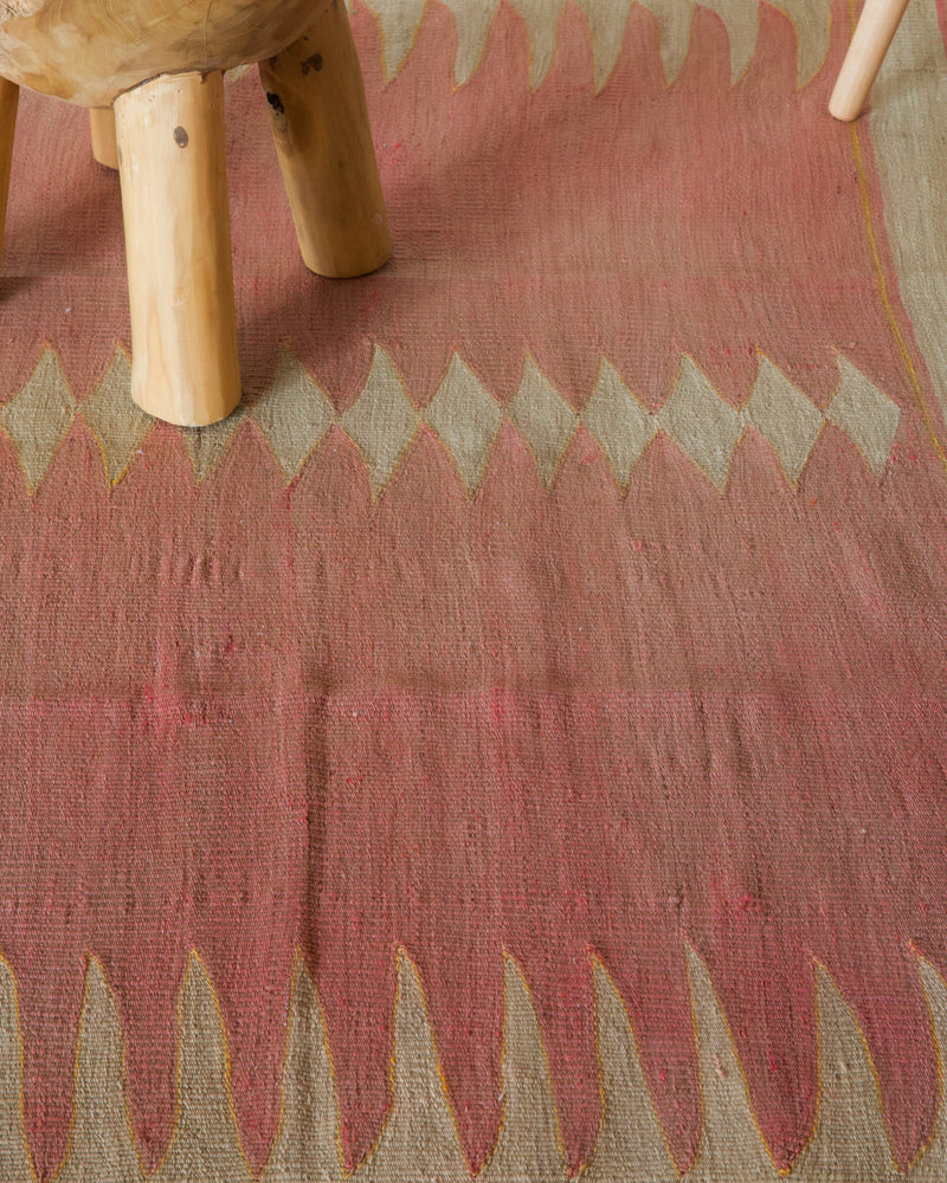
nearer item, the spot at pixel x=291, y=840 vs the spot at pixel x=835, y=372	the spot at pixel x=291, y=840
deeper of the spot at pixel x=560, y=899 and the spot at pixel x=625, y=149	the spot at pixel x=625, y=149
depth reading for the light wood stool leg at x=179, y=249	1003 mm
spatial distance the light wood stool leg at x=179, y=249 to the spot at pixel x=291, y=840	393 mm
